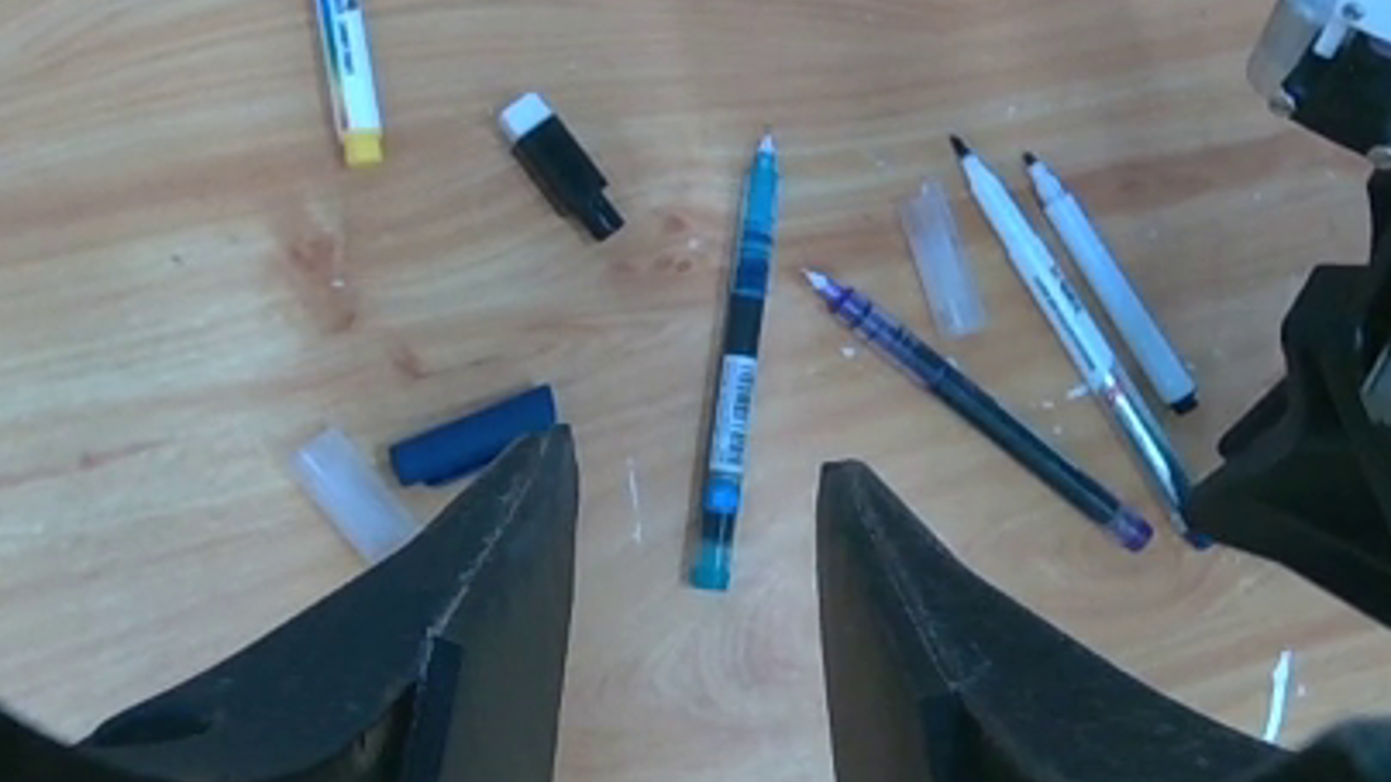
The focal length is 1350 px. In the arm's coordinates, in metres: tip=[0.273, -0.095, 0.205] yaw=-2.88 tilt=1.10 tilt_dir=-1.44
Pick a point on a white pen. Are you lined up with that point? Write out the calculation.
White pen: pixel (1151, 353)
Spot straight below the gripper: (495, 530)
Error right in the image ≈ 0.182 m
Error up in the image ≈ 0.056 m
Image right, in the arm's axes = (cos(yaw), sin(yaw)) = (cos(-2.88), sin(-2.88)) = (-0.966, -0.259)
Image up, in the arm's axes = (-sin(yaw), cos(yaw)) = (0.259, -0.966)
Move = error right * image right + error up * image up = 0.182 * (-0.966, -0.259) + 0.056 * (0.259, -0.966) = (-0.161, -0.101) m
Target = tip + move = (0.273, -0.095) + (-0.161, -0.101) = (0.112, -0.196) m
Distance to move = sqrt((-0.161)^2 + (-0.101)^2) = 0.190 m
Lined up (within 0.02 m)? 0.190 >= 0.02, so no
